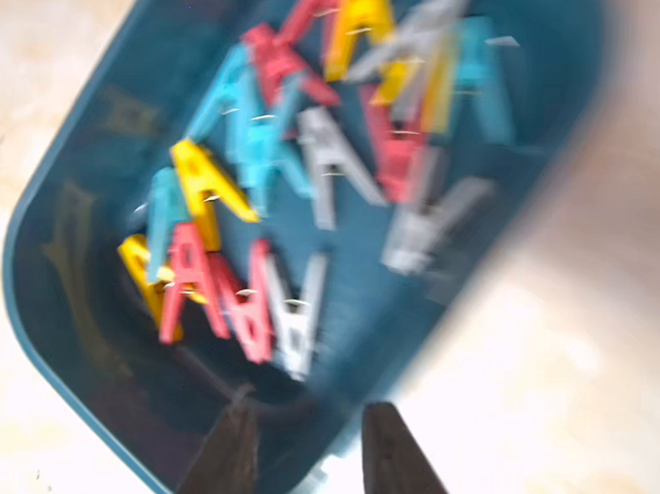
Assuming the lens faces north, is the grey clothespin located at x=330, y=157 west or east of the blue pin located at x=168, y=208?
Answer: east
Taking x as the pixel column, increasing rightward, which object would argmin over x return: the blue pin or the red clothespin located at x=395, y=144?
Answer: the blue pin
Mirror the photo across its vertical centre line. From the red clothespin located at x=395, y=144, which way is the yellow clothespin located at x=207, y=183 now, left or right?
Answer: right
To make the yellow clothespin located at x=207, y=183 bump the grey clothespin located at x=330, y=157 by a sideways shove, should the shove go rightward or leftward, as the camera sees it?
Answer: rightward
